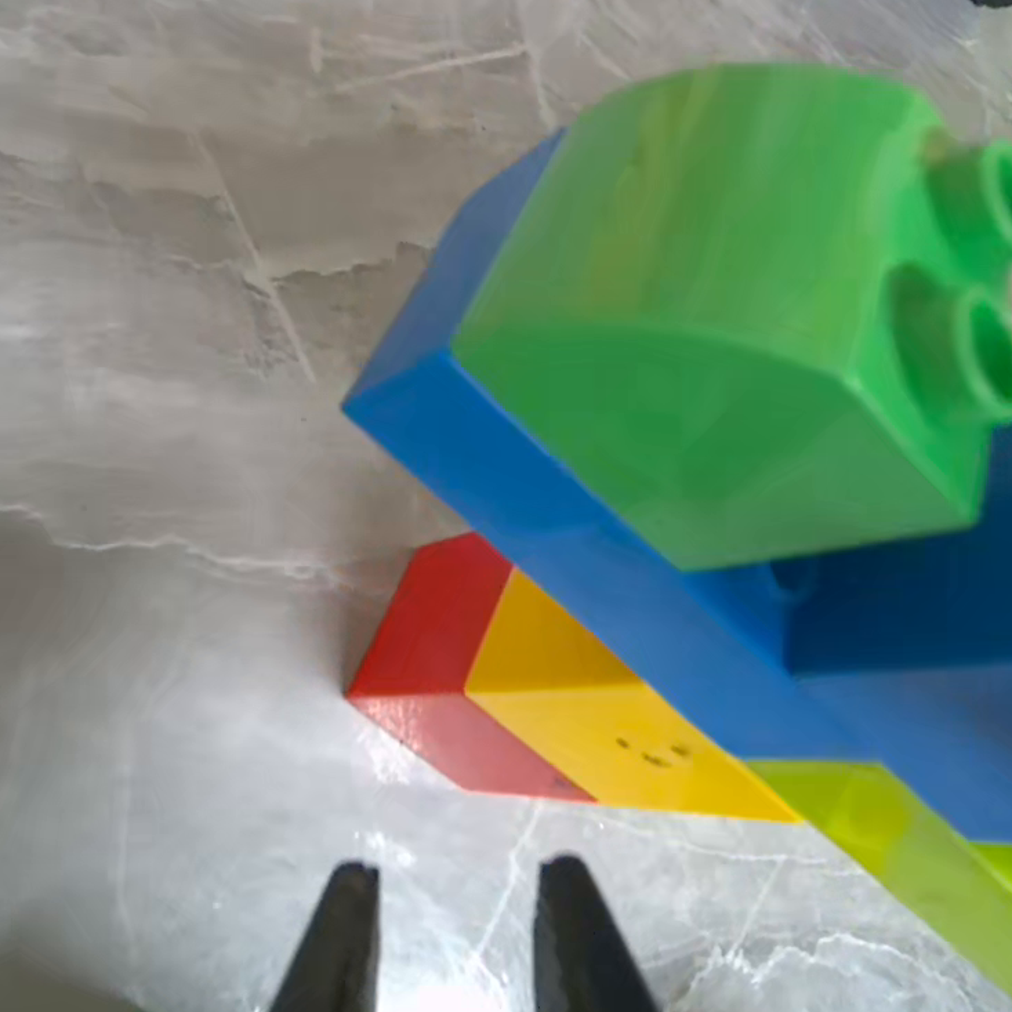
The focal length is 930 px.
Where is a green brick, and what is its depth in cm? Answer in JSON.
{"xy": [742, 327], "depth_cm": 6.4}
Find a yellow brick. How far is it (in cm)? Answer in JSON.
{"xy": [548, 679], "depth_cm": 13.2}
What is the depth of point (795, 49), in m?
0.32
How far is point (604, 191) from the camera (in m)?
0.08
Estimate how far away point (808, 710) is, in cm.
9.3
